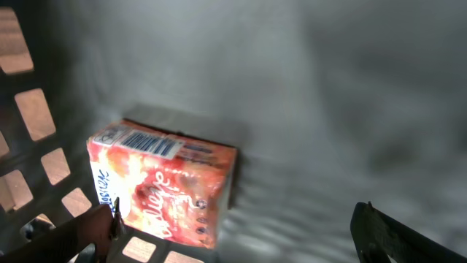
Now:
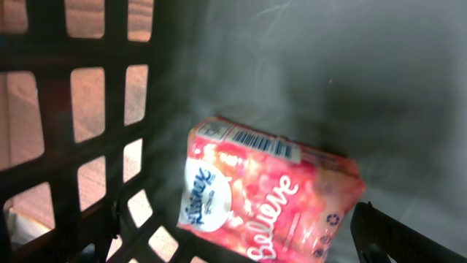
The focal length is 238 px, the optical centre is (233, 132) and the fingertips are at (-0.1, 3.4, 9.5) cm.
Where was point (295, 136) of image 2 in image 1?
[190, 131]
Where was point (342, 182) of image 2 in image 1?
[203, 173]
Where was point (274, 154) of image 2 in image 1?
[152, 153]
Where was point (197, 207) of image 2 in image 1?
[107, 200]
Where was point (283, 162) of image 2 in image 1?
[157, 160]
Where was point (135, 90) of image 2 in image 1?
[34, 111]
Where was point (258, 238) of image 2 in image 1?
[155, 221]
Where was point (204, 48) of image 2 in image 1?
[92, 63]
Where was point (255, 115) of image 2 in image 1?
[154, 115]
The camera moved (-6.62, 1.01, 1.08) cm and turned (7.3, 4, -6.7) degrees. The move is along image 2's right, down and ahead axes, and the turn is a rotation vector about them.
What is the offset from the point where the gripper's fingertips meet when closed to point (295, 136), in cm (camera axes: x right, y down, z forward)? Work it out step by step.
In image 1: (190, 131)
Lens distortion: small
With the camera's turn undone = (190, 131) rotated by (-7.3, -4, 6.7) degrees = (171, 156)
Parallax in x = 171 - 295 = -124 px
Pixels from centre = 171 - 233 = -62 px
Depth = (focal length * move right - pixels from centre * move ahead) / parallax = (238 * (-6.62) - (-62) * 1.08) / (-124) = (-1575.56 - (-66.96)) / (-124) = -1508.6 / (-124) = 12.2 cm
Right of the camera = (x - centre x) * depth / focal length = (295 - 233) * 12.2 / 238 = 3.2 cm
Down from the camera = (y - centre y) * depth / focal length = (136 - 132) * 12.2 / 238 = 0.2 cm
From the fingertips = (right, down, depth) - fingertips = (3.2, 0.2, 12.2) - (-0.1, 3.4, 9.5) = (3.3, -3.2, 2.7) cm
Between the fingers? no
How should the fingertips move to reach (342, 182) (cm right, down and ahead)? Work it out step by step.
In image 1: (203, 173)
Lens distortion: small
With the camera's turn undone = (203, 173) rotated by (-7.3, -4, 6.7) degrees = (178, 201)
Parallax in x = 178 - 342 = -164 px
Pixels from centre = 178 - 233 = -55 px
Depth = (focal length * move right - pixels from centre * move ahead) / parallax = (238 * (-6.62) - (-55) * 1.08) / (-164) = (-1575.56 - (-59.4)) / (-164) = -1516.16 / (-164) = 9.2 cm
Right of the camera = (x - centre x) * depth / focal length = (342 - 233) * 9.2 / 238 = 4.2 cm
Down from the camera = (y - centre y) * depth / focal length = (182 - 132) * 9.2 / 238 = 1.9 cm
From the fingertips = (right, down, depth) - fingertips = (4.2, 1.9, 9.2) - (-0.1, 3.4, 9.5) = (4.3, -1.5, -0.3) cm
Between the fingers? maybe
